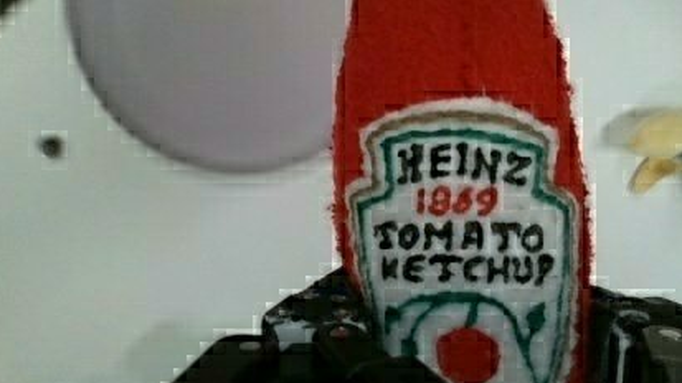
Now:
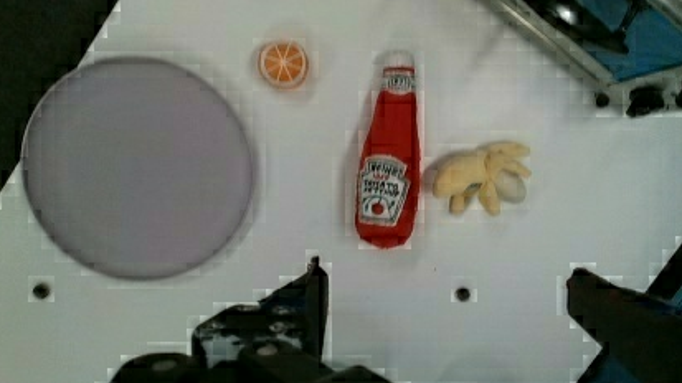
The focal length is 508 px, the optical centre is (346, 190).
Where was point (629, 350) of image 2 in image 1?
on the gripper
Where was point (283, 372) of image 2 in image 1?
on the gripper
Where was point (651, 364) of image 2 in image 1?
on the gripper
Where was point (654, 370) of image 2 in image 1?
on the gripper
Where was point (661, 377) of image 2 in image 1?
on the gripper
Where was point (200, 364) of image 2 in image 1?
on the gripper
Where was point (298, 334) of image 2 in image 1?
on the gripper
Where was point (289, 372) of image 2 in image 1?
on the gripper
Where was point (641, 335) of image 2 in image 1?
on the gripper
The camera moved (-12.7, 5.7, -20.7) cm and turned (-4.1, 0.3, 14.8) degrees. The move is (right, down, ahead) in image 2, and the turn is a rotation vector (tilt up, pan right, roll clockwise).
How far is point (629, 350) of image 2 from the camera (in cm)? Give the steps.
Same point in image 1: it moves with the camera, so can't triangulate
Depth by eye ~ 13.7 cm
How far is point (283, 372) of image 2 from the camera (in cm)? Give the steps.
Same point in image 1: it moves with the camera, so can't triangulate
Depth by eye ~ 9.5 cm
